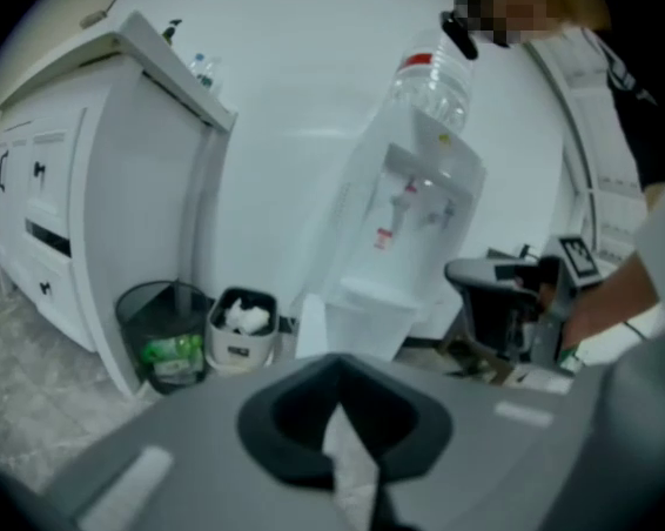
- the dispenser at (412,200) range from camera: 13.8 in
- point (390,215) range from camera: 13.9 in
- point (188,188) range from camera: 18.4 in
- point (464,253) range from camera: 32.9 in
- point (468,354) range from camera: 42.7 in
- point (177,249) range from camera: 19.9 in
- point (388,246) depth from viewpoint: 14.7 in
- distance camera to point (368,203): 12.2 in
